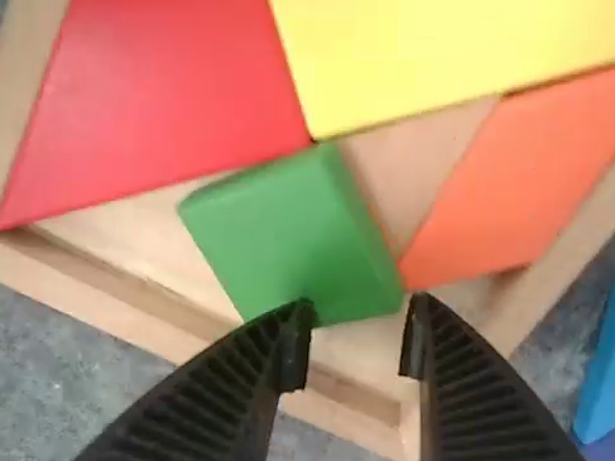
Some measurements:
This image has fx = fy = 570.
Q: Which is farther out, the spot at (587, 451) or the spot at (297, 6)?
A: the spot at (587, 451)
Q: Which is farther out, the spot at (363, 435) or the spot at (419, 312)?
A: the spot at (363, 435)
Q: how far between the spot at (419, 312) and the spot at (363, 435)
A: 3.9 cm
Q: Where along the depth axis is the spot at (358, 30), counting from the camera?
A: 9.7 cm
